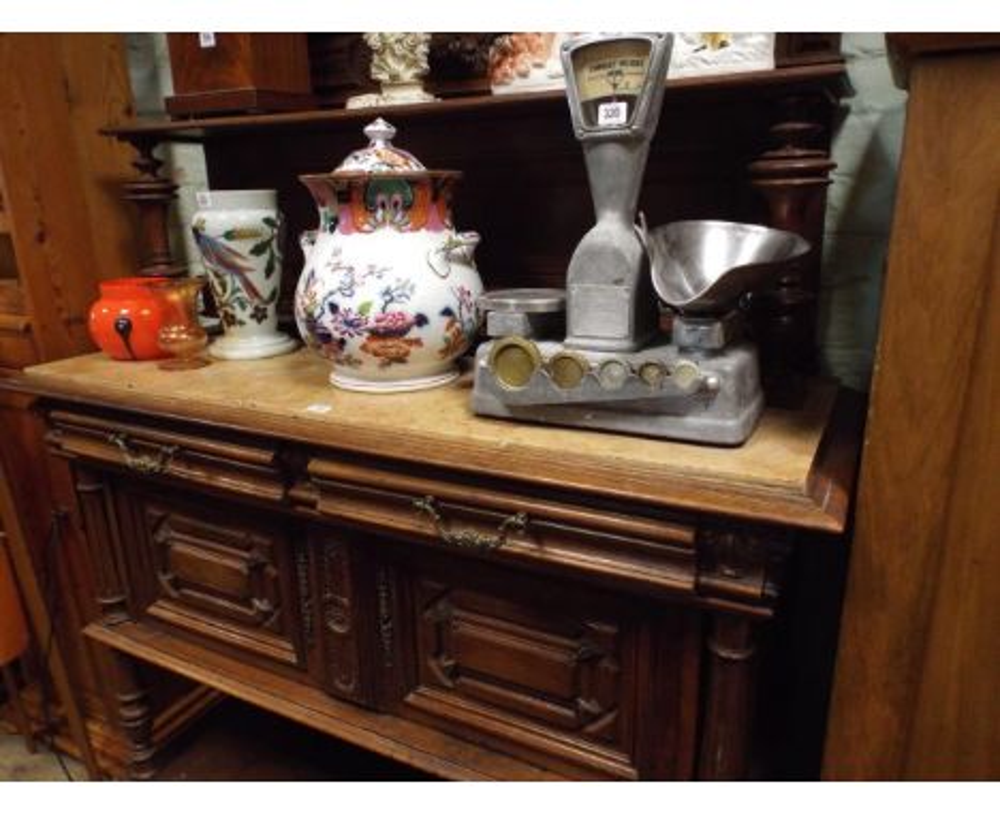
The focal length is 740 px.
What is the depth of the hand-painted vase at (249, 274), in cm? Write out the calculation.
Edges: (232, 189), (251, 359)
Actual span ≈ 27.0 cm
Span in the image = sqrt((251 - 232)^2 + (359 - 189)^2) = 171 px
Depth = focal length * actual span / span in the image = 740 * 27.0 / 171 = 116.8 cm
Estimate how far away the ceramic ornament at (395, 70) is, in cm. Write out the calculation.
Edges: (347, 98), (434, 98)
Actual span ≈ 13.2 cm
Span in the image = 434 - 347 = 87 px
Depth = focal length * actual span / span in the image = 740 * 13.2 / 87 = 112.3 cm
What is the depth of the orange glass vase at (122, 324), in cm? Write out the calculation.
Edges: (126, 277), (126, 361)
Actual span ≈ 13.6 cm
Span in the image = 361 - 277 = 84 px
Depth = focal length * actual span / span in the image = 740 * 13.6 / 84 = 119.8 cm
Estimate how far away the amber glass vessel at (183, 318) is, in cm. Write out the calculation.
Edges: (177, 278), (185, 369)
Actual span ≈ 15.0 cm
Span in the image = sqrt((185 - 177)^2 + (369 - 278)^2) = 91 px
Depth = focal length * actual span / span in the image = 740 * 15.0 / 91 = 122.0 cm
